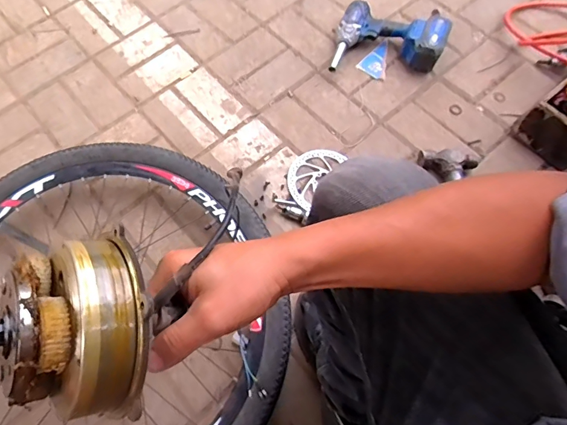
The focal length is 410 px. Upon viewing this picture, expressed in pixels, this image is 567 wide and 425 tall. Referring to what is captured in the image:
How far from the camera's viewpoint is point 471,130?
0.98 meters

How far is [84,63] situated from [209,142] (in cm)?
39.0

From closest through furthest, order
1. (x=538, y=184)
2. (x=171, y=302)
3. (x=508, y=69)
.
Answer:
(x=171, y=302)
(x=538, y=184)
(x=508, y=69)

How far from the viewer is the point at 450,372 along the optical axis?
380 mm

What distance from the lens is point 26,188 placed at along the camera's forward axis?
2.287 feet

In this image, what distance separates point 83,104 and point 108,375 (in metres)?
0.85

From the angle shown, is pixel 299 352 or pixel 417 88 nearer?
pixel 299 352

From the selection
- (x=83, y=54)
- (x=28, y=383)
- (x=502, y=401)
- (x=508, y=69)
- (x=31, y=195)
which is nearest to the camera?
(x=28, y=383)

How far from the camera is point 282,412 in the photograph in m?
0.71

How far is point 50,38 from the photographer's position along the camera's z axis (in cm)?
93.8

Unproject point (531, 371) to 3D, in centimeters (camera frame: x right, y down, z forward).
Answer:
(19.9, 13.1, 38.2)

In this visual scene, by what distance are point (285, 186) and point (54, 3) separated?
794mm

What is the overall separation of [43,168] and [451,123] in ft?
2.87

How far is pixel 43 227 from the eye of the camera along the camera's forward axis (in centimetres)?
74.9

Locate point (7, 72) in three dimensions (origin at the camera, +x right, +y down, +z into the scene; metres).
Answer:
(-0.677, -0.347, 0.884)

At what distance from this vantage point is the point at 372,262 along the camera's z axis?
12.04 inches

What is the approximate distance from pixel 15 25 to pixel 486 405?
1215 millimetres

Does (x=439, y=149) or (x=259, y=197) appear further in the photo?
(x=439, y=149)

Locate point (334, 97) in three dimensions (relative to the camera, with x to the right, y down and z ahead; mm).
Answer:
(109, -270, 979)

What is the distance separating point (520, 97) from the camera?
3.329 ft

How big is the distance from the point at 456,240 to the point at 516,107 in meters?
0.83

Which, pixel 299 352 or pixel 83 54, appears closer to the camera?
pixel 299 352

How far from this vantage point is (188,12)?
1015 mm
